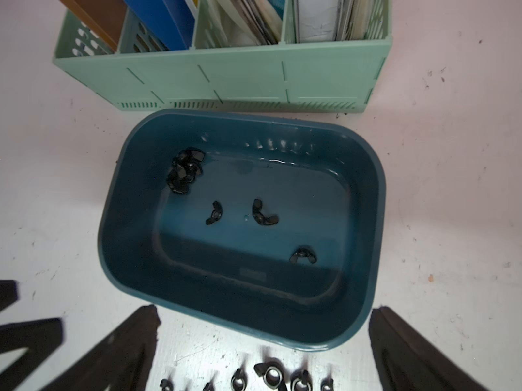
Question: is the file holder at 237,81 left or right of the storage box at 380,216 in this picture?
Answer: left

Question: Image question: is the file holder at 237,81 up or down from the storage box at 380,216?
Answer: up

